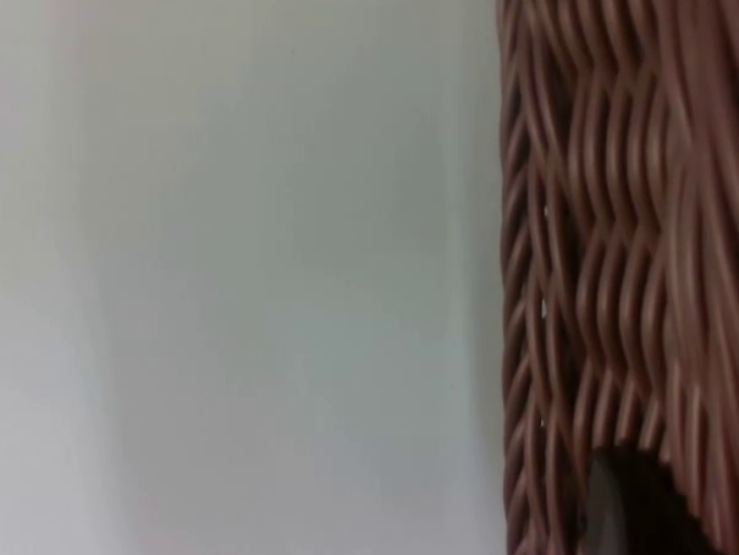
camera-to-surface at (88, 146) distance = 22.0 centimetres.
proximity winner the surface at (485, 77) vs the surface at (67, 389) = The surface at (67, 389).
estimated depth of the surface at (312, 349) = 25.2 centimetres.
camera range to the surface at (354, 400) = 26.0 centimetres.
d(the surface at (88, 146), the surface at (400, 505)) = 16.1 centimetres.
